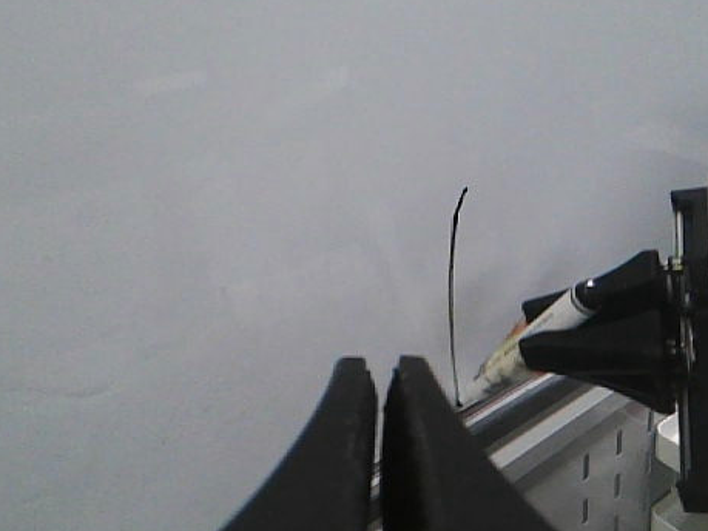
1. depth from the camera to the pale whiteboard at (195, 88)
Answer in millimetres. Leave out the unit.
301
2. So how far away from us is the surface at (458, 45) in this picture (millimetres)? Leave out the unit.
373
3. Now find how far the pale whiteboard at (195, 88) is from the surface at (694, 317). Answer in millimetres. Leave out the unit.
234
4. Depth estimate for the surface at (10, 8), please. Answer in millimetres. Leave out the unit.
255
